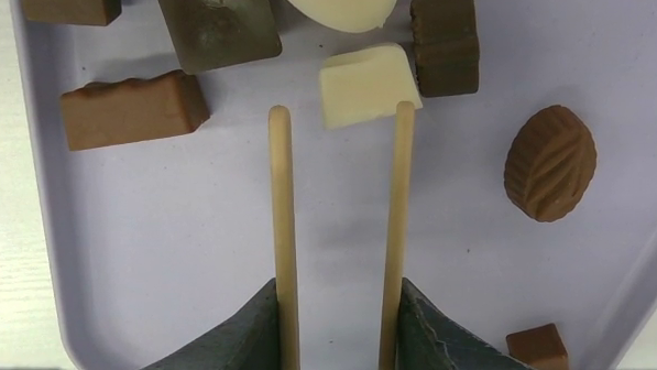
Query: Which way would a fan aimed from the white chocolate cube at pixel (x=368, y=84) at the brown bar push the air, right or left as seen by the camera?
Result: left
Query: To approach the brown bar from the side away from the white chocolate cube at pixel (x=368, y=84), do I come in from the left or right, in the camera view?
Result: left
